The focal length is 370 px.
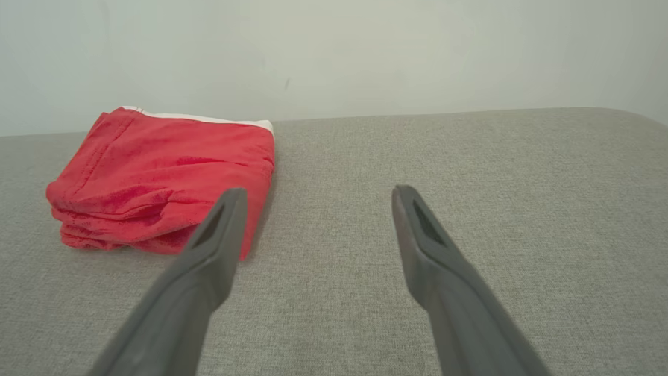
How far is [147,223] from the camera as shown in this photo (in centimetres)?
23.9

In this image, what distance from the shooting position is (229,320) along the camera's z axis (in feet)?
0.705

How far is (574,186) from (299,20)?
0.433 meters

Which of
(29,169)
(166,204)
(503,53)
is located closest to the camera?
(166,204)

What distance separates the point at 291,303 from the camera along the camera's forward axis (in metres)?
0.222

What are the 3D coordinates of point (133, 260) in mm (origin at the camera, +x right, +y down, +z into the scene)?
(-142, 52, 257)

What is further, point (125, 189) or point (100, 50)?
point (100, 50)

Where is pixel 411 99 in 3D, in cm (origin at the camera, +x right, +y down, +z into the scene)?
(12.7, -14.6, 59.8)

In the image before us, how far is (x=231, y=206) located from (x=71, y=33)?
66.9 centimetres

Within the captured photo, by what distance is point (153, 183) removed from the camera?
0.252 meters

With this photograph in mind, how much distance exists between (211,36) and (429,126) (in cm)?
37.6

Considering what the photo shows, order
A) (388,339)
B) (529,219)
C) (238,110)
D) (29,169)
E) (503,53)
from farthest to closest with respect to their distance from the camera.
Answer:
(238,110), (503,53), (29,169), (529,219), (388,339)

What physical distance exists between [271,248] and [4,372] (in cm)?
16.9

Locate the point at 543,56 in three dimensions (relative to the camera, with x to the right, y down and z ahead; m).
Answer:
(0.317, -0.199, 0.543)

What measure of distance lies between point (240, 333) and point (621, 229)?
26.9 centimetres

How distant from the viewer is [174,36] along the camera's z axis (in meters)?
0.571

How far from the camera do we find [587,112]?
43.7cm

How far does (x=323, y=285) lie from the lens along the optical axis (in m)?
0.230

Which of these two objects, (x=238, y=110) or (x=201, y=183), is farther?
(x=238, y=110)

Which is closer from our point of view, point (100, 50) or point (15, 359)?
point (15, 359)

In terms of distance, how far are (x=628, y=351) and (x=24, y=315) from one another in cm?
35.8

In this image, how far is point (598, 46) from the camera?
52.9 centimetres

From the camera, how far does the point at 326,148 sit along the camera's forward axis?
37.9 centimetres
